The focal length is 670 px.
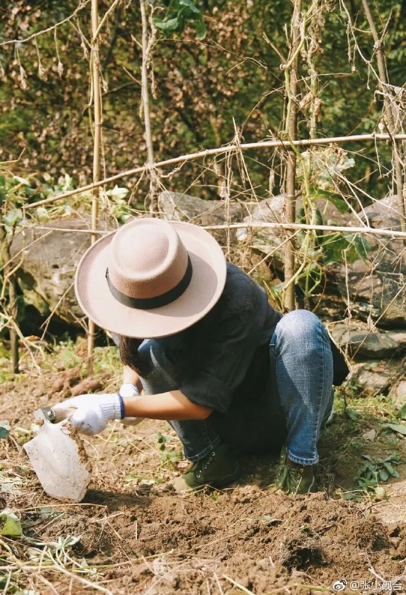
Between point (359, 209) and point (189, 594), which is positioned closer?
point (189, 594)

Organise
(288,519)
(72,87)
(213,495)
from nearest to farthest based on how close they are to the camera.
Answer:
(288,519)
(213,495)
(72,87)

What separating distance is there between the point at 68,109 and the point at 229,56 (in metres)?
1.41

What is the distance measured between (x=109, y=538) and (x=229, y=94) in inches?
172

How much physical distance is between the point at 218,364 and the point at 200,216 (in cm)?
175

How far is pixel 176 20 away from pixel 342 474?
7.48 feet

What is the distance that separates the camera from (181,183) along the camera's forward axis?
19.6 ft

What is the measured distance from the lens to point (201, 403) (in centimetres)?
227

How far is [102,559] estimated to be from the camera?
6.87 ft

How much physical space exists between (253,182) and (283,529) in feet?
14.1

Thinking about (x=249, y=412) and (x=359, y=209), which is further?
(x=359, y=209)

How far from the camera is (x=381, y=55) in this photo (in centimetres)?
318

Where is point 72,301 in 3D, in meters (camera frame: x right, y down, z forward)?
(-0.80, 0.02, 4.11)

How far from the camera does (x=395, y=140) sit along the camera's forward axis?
9.81 feet

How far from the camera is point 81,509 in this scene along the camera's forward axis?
2.31 meters

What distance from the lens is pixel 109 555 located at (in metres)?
2.12

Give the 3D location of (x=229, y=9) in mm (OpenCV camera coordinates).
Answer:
(222, -2389, 5602)

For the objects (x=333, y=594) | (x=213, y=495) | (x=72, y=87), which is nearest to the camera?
(x=333, y=594)

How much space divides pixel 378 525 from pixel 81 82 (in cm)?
448

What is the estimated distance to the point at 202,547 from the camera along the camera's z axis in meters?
2.13

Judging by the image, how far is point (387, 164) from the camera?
6.48m

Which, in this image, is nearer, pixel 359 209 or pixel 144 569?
pixel 144 569

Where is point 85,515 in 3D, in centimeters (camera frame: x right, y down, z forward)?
(-40, 73, 227)
